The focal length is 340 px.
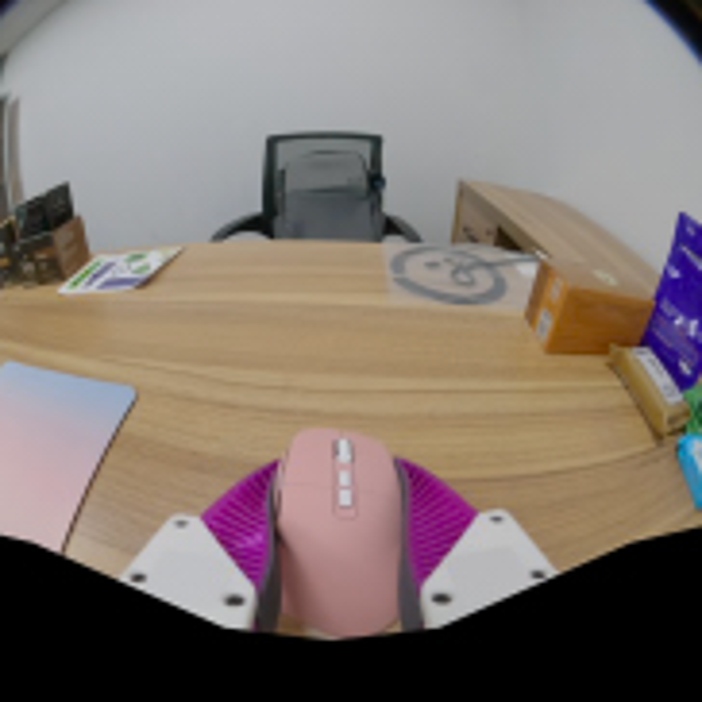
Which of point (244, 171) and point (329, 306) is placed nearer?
point (329, 306)

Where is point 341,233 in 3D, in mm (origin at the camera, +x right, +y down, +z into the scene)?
(-27, -356, 983)

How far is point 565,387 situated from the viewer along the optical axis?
0.259m

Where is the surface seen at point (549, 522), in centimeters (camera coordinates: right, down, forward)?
(12.7, 11.0, 16.4)

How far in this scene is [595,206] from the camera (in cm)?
109.0

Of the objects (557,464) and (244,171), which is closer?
(557,464)

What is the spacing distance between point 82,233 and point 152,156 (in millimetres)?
1271

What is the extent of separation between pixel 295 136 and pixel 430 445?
3.887 ft

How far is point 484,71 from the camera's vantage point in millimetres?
1036

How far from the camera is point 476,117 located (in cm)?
119.4

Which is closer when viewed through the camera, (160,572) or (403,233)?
(160,572)

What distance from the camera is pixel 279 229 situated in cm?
101.0

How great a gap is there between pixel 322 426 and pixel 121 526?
0.156 metres

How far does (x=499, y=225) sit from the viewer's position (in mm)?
774

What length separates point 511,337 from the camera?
0.317 m

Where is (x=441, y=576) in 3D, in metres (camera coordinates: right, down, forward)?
(0.025, 0.059, 0.071)

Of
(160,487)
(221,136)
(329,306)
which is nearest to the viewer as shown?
(160,487)

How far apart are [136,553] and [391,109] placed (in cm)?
163.0

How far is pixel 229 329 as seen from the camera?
31.6cm

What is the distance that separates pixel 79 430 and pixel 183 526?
19.7 cm

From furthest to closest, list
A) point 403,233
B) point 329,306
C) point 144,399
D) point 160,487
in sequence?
point 403,233
point 329,306
point 144,399
point 160,487

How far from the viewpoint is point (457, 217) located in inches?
45.19

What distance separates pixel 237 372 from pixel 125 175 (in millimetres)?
1838
